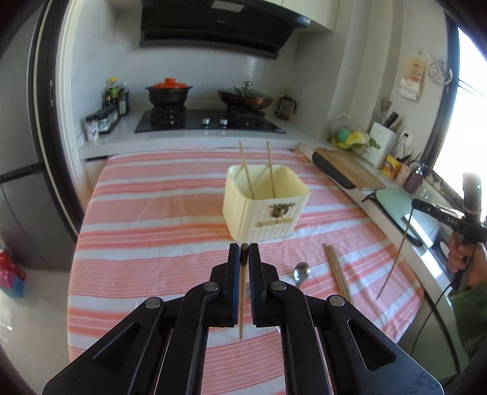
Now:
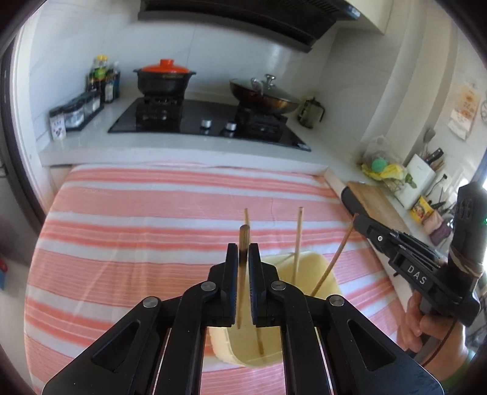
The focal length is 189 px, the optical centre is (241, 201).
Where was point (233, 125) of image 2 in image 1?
[225, 120]
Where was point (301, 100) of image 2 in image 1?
[276, 98]
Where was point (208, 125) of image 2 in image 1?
[207, 122]
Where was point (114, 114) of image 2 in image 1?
[132, 122]
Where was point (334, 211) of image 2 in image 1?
[310, 171]
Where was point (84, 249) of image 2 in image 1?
[134, 195]
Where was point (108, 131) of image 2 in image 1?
[134, 131]
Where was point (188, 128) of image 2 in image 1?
[192, 126]
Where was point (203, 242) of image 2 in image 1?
[216, 184]
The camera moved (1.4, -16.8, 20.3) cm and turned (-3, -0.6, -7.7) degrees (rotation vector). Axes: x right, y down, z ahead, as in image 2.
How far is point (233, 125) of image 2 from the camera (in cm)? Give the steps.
Match in image 1: (225, 120)
Lens distortion: too large to triangulate
Depth ≈ 61.4 cm
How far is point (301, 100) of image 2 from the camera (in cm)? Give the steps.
Match in image 1: (276, 98)
Lens distortion: too large to triangulate
Depth ≈ 101.3 cm
